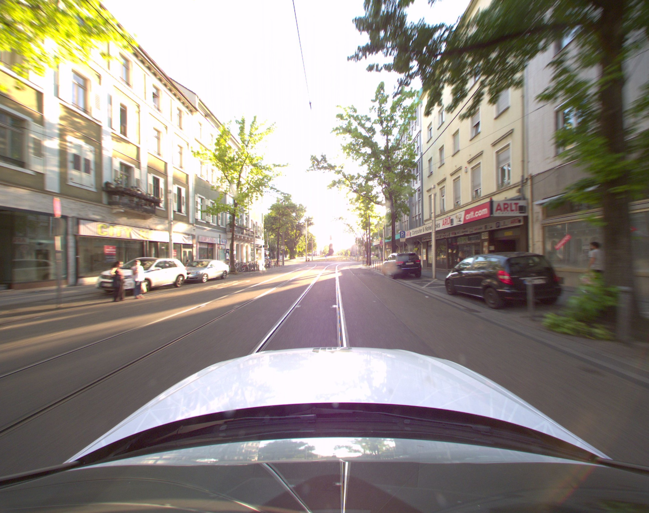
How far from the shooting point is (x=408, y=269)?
1606 cm

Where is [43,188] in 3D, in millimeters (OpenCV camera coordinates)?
(-13371, -3073, 11380)

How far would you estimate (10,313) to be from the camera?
7.05m

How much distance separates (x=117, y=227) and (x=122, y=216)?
3.06 feet

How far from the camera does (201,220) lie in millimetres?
25285

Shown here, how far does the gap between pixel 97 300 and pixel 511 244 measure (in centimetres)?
2094

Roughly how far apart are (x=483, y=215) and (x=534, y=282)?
6871 millimetres

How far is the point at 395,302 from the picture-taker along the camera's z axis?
8.10m

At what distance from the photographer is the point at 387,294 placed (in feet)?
31.9

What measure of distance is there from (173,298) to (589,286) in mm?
12214

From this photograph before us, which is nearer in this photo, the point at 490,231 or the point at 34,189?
the point at 34,189

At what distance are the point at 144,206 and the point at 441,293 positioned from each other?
19.0 meters

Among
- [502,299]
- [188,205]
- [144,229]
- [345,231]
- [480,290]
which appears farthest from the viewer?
[345,231]

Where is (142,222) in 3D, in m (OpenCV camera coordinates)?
(-12.98, -2.21, 16.88)

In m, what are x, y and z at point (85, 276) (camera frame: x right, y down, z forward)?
(-13.02, 1.15, 12.99)

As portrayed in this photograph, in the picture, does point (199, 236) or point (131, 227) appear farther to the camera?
point (199, 236)

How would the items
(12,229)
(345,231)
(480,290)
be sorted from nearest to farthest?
(480,290)
(12,229)
(345,231)

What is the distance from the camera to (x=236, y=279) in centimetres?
1731

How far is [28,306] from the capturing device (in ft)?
26.1

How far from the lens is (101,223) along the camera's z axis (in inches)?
544

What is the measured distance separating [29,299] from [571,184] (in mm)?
17234

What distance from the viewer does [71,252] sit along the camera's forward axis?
40.5 ft

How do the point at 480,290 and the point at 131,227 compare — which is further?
the point at 131,227
